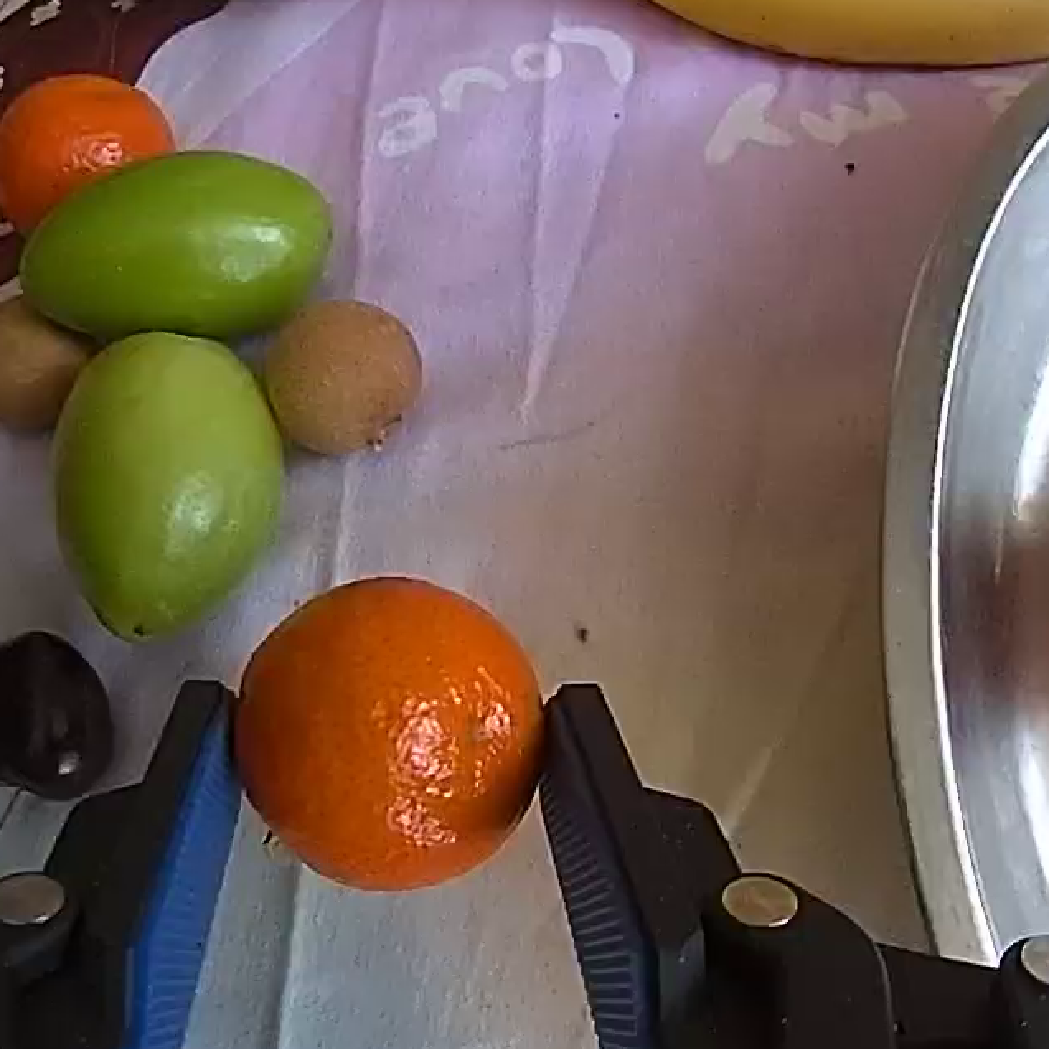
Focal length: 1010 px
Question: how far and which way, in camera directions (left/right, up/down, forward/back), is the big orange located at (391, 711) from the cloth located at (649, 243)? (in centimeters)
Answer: 4.8 centimeters to the left, 6.5 centimeters down, 7.1 centimeters back.

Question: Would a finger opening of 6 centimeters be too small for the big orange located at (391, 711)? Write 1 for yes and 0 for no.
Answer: 0

